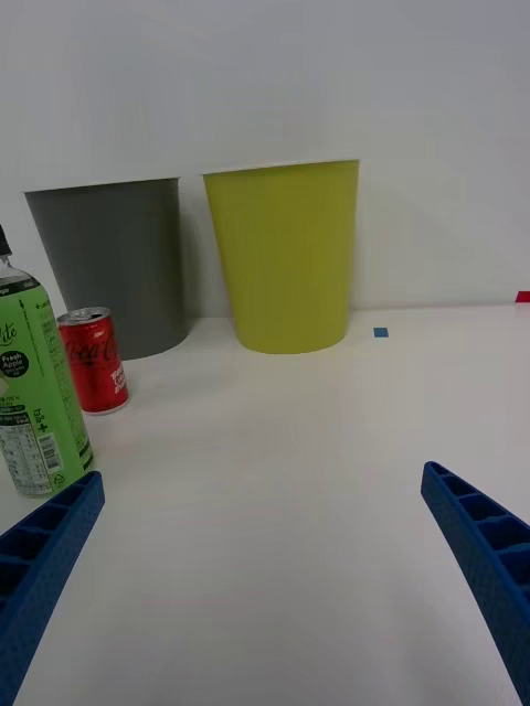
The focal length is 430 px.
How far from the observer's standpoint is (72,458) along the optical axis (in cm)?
34.2

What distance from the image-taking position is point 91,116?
629mm

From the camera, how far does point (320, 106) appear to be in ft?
1.953

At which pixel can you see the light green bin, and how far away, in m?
(286, 252), 0.510 m

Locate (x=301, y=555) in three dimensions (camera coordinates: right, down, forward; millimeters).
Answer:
(24, 128, 274)

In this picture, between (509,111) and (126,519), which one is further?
(509,111)

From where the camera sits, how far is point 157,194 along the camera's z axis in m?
0.534

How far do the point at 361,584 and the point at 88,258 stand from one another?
0.464 metres

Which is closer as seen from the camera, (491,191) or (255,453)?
(255,453)

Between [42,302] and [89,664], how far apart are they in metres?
0.226

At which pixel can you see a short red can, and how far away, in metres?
(94,361), 0.434 metres

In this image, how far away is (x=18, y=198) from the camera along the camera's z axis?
691mm

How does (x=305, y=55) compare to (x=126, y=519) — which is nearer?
(x=126, y=519)

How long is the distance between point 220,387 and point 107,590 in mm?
264

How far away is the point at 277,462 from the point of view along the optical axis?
36.2 cm

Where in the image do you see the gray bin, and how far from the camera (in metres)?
(114,263), 0.537 metres

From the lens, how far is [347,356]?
548mm

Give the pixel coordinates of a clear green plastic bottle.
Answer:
(32, 397)

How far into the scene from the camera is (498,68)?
1.817ft

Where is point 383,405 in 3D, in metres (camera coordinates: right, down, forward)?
(0.120, 0.051, 0.432)

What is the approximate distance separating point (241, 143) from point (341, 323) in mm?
301
